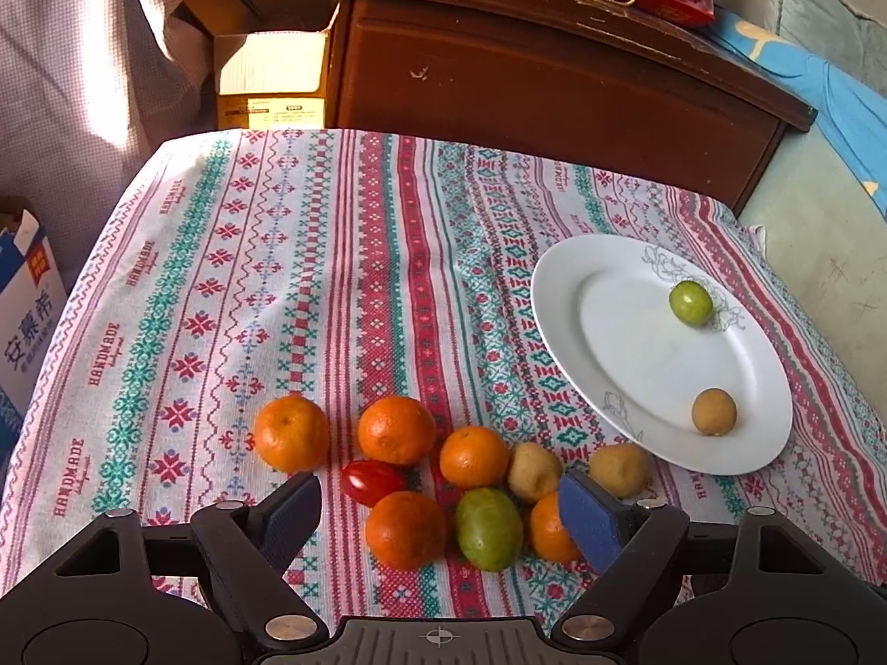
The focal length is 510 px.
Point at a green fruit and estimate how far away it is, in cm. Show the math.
Position in the image: (487, 518)
Edges: (456, 529), (523, 529)
Apparent size = 523 - 456 = 67 px
Physical size: about 2.7 cm
Depth = focal length * physical size / apparent size = 510 * 2.7 / 67 = 20.6 cm
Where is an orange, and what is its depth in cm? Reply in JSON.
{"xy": [291, 433], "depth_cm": 19.8}
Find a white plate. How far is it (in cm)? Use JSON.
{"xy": [600, 292], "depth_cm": 33.4}
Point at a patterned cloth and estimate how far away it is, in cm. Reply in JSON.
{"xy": [344, 270], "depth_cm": 29.5}
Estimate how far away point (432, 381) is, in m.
0.26
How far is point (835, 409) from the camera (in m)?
0.32
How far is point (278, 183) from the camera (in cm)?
35.1
